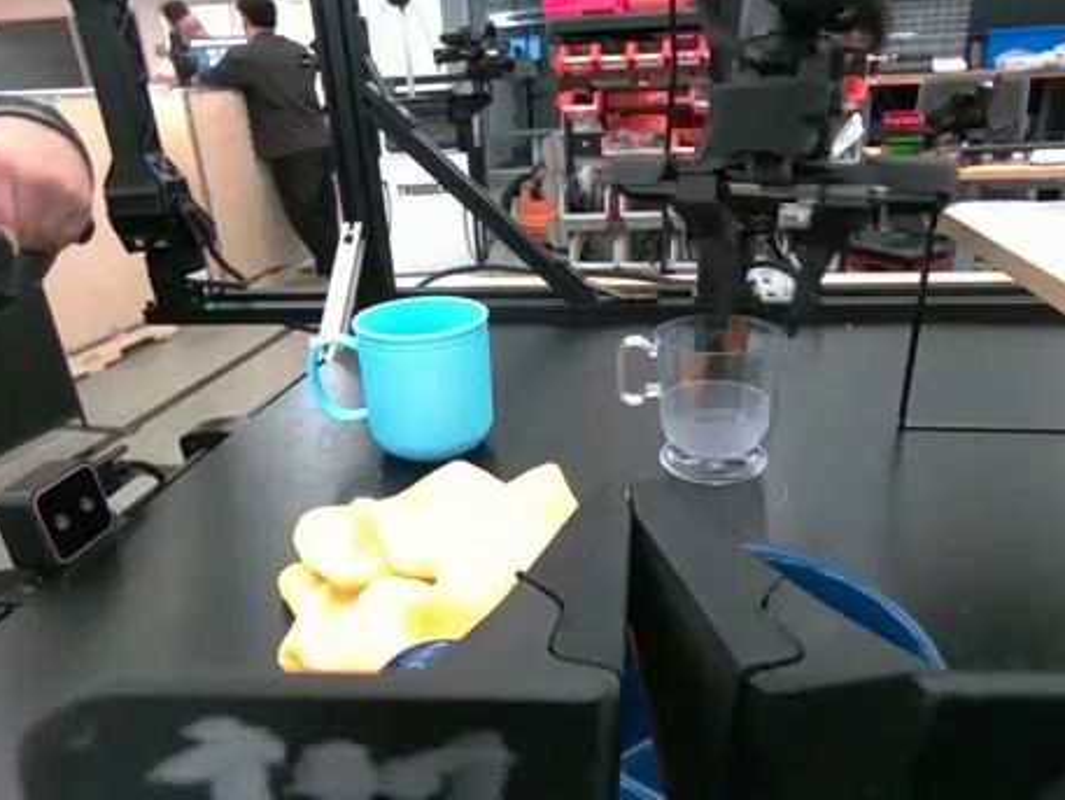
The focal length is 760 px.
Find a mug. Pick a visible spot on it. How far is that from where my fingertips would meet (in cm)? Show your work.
Where the fingertips would meet: at (624, 512), depth ≈ 10.9 cm
Mug: at (418, 341), depth ≈ 46.2 cm
Forward = object depth - fingertip depth = 46.2 - 10.9 = 35.3 cm
Right of the fingertips ≈ -9.1 cm
Down from the fingertips ≈ -4.4 cm
Straight-line distance = √(forward² + right² + down²) = √(35.3² + (-9.1)² + (-4.4)²) = 36.7 cm
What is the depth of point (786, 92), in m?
0.354
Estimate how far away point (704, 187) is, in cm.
41.9
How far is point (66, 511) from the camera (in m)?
0.419
